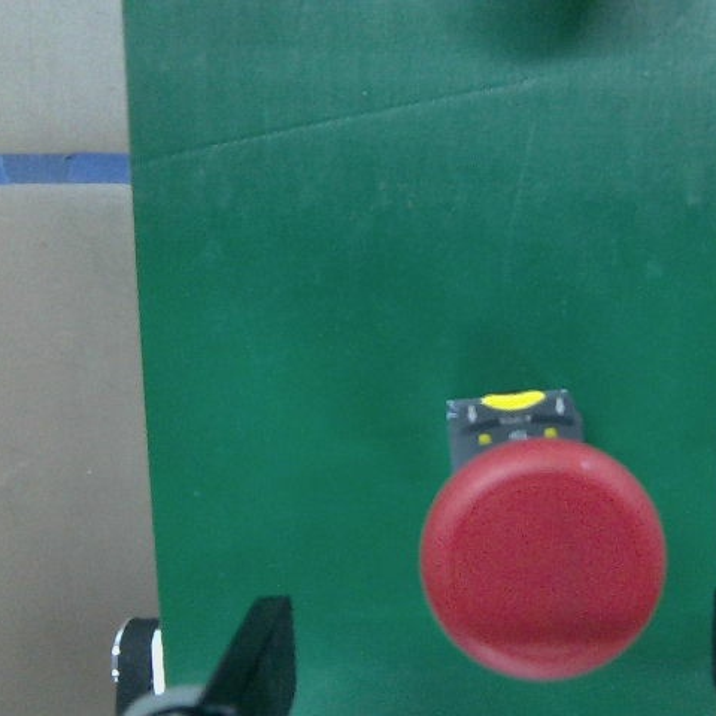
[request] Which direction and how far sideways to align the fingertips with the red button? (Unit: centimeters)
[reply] 1.0 centimetres right.
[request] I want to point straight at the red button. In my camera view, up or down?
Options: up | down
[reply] up
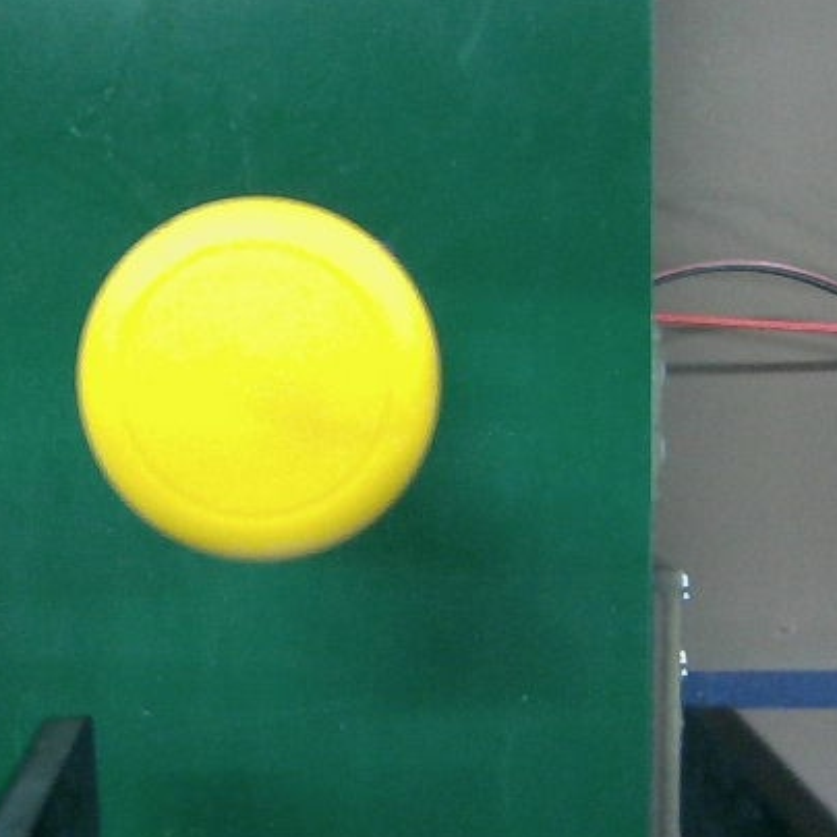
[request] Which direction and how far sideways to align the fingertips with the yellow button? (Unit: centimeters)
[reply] 1.9 centimetres left.
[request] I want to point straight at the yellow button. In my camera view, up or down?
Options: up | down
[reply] up
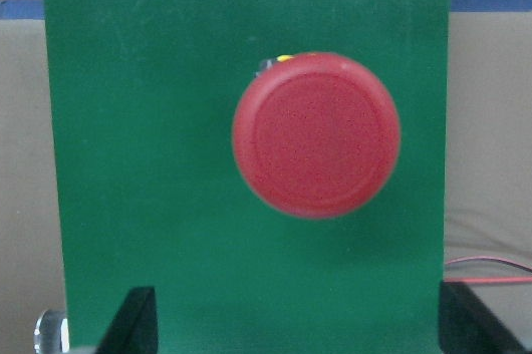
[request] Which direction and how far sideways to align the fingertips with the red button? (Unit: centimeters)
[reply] 0.7 centimetres right.
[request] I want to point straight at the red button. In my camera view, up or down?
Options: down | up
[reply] up
